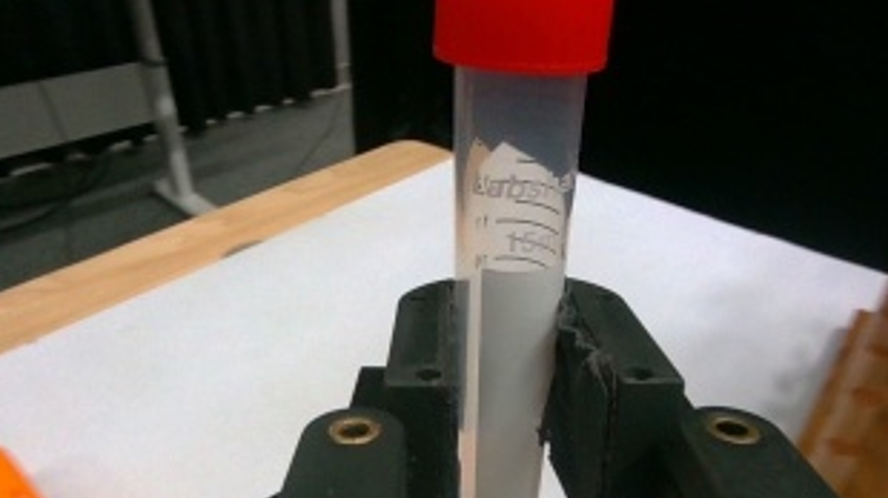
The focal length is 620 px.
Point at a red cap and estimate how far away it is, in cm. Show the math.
Pixel: (519, 18)
Endpoints: (436, 21), (608, 21)
Size in the image = 608 - 436 = 172 px
Actual size ~ 1.8 cm
Distance from the camera = focal length * actual size / size in the image = 620 * 1.8 / 172 = 6.5 cm
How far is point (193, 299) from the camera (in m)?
0.366
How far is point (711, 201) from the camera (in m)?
0.927
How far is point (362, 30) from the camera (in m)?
1.392
